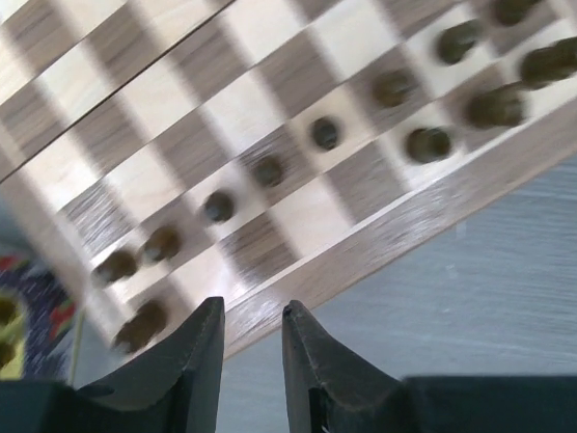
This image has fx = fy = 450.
**What's the approach distance from the fingertips to the chessboard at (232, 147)? Reply in plain English.**
Approx. 97 millimetres.

**Verify: TCP axis passes within 30 millimetres of the chessboard.**
yes

